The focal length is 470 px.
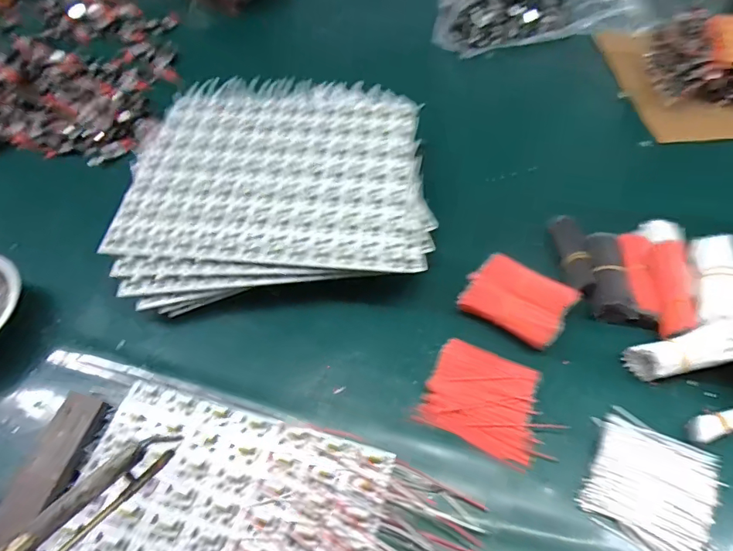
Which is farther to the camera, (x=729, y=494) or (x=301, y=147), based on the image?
(x=301, y=147)

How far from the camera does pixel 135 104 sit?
63.1 centimetres

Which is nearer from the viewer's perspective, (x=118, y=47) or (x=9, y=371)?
(x=9, y=371)

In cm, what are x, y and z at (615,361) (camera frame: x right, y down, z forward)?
(23.4, 8.0, 44.0)

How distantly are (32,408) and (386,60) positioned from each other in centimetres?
104.4

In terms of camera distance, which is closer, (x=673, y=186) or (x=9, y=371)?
(x=9, y=371)

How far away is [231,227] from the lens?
18.11 inches

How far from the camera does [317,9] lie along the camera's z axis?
0.966m

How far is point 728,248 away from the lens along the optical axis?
0.451 meters

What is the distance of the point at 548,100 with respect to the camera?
81.6cm

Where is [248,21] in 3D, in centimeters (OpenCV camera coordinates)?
(-21.0, -45.3, 83.6)

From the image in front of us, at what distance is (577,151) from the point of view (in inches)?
33.88

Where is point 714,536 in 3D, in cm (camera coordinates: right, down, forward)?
(26.3, 19.7, 35.5)

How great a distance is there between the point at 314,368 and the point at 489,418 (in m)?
0.165

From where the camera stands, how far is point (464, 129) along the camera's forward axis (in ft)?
2.753

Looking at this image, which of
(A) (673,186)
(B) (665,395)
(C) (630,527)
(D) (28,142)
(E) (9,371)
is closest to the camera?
(C) (630,527)

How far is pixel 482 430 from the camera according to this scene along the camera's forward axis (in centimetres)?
39.9

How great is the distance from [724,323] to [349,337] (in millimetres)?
334

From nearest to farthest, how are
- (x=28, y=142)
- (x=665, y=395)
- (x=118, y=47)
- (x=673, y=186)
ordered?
(x=665, y=395) < (x=28, y=142) < (x=118, y=47) < (x=673, y=186)

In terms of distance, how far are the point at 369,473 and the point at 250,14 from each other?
79.9cm

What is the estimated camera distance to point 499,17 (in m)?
0.759

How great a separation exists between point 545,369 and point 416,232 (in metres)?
0.177
